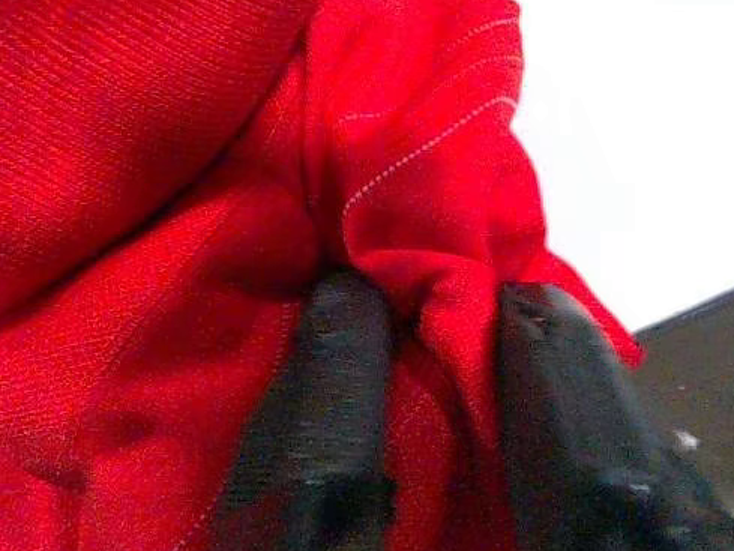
Which has the larger distance to the camera, point <359, 439> or point <362, 135>? Return JSON.
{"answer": "point <362, 135>"}

Please verify whether the lens is less than 17 centimetres from point <159, 167>. Return JSON.
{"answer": true}

how far away is point <23, 209> from point <78, 292>
Measure in cm. Return JSON.
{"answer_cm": 1.3}

